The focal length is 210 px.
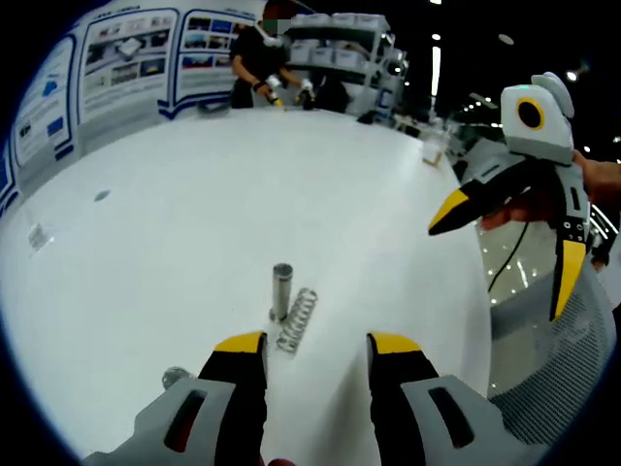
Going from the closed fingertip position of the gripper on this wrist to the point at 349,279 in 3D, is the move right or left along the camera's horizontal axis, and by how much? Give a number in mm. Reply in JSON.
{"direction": "right", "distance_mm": 31}

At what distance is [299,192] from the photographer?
0.972 feet

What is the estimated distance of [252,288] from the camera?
16.3 centimetres

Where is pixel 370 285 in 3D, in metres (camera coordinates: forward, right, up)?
(0.187, 0.054, -0.046)

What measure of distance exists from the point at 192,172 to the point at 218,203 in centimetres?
12.5

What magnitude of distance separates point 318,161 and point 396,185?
0.170 metres

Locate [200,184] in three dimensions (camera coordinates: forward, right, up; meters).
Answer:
(0.273, -0.173, 0.081)

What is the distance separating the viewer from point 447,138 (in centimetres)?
57.5

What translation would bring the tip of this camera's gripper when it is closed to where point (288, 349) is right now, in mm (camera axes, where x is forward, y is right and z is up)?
(14, -21, -20)

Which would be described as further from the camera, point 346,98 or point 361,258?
point 346,98

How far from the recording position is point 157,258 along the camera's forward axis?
0.161 meters

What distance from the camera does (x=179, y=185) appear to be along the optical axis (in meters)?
0.263

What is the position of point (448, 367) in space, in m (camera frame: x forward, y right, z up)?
(0.125, 0.119, -0.114)

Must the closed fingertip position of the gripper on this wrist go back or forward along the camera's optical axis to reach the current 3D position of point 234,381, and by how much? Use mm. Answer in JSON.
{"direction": "back", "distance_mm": 53}

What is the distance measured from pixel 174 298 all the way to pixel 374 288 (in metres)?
0.179

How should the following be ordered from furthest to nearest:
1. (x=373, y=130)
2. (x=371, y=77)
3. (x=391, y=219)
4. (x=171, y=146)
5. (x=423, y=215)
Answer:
(x=371, y=77), (x=373, y=130), (x=171, y=146), (x=423, y=215), (x=391, y=219)

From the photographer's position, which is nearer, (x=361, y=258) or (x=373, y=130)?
(x=361, y=258)

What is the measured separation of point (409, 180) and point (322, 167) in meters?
0.223

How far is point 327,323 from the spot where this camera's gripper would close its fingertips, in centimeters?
3.7

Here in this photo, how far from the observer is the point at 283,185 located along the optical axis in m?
0.304

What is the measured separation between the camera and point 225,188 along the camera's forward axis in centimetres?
27.3

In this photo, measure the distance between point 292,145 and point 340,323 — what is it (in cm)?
44.9

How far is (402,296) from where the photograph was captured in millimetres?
182

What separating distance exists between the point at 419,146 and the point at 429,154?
0.453 meters

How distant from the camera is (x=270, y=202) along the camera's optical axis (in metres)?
0.264

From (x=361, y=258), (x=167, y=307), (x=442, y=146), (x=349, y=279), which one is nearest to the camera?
(x=167, y=307)

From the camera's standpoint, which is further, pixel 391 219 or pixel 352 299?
pixel 391 219
